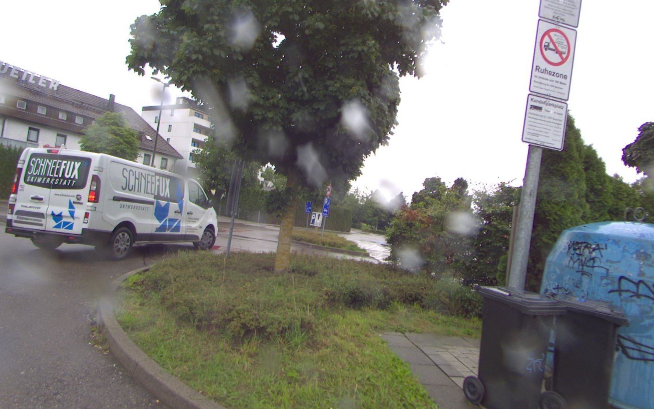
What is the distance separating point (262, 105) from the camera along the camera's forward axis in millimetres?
4518

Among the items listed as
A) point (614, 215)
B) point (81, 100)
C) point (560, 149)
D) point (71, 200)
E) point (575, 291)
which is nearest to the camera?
point (575, 291)

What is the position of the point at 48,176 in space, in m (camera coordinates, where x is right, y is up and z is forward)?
(-5.00, 0.48, 6.53)

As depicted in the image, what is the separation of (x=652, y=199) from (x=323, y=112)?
4726mm

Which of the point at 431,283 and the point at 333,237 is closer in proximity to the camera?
the point at 431,283

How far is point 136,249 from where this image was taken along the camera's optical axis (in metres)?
9.16

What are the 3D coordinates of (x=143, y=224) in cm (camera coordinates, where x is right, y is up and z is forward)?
(-393, -42, 777)

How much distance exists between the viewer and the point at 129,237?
7464 millimetres

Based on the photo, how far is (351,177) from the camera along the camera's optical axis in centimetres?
595

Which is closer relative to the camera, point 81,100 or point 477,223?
point 477,223

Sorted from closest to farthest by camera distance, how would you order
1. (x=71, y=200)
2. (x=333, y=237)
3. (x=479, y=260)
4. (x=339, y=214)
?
(x=71, y=200), (x=479, y=260), (x=333, y=237), (x=339, y=214)

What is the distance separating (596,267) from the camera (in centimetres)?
322

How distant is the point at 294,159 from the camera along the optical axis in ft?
18.5

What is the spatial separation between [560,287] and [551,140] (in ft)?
6.24

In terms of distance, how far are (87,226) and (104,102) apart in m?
52.2

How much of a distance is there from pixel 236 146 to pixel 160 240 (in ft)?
12.9

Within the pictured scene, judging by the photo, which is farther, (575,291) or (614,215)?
(614,215)

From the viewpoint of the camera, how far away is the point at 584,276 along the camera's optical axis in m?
3.35

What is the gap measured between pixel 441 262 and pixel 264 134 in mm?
5232

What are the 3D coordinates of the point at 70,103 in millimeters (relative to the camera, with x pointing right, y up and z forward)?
(-31424, 11877, 44640)

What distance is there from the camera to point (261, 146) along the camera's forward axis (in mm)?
5456

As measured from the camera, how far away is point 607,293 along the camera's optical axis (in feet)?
10.4

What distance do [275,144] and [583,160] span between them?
4.22 meters
